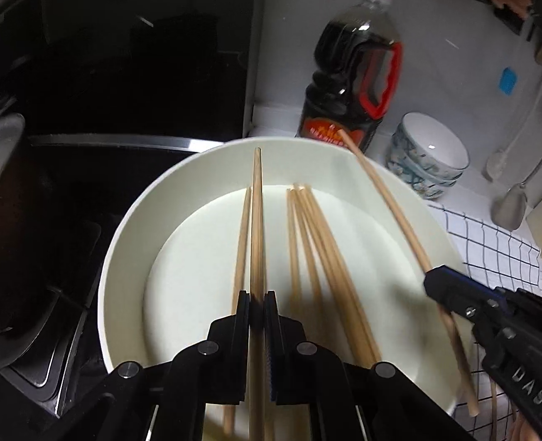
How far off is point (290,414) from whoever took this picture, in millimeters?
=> ~146 millimeters
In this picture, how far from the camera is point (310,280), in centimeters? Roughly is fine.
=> ~21 centimeters
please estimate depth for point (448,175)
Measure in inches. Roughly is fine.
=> ~11 inches
